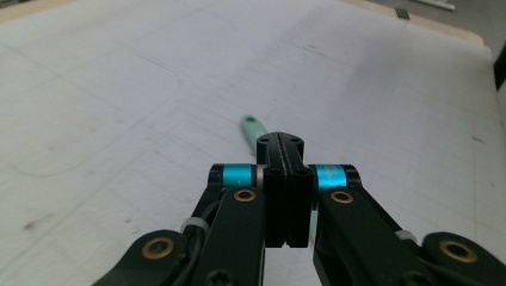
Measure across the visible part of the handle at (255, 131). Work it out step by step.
True size ~ 1.8 cm
Endpoints: (245, 137), (264, 127)
Size in pixels = sqrt((264 - 245)**2 + (137 - 127)**2) = 21 px
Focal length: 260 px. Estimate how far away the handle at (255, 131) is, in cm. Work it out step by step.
Distance = focal length * true size / size in pixels = 260 * 1.8 / 21 = 22.3 cm
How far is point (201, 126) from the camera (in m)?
0.210
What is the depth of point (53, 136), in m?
0.189
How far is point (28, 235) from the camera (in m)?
0.143
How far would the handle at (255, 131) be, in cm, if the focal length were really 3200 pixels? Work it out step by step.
Distance = focal length * true size / size in pixels = 3200 * 1.8 / 21 = 274.3 cm
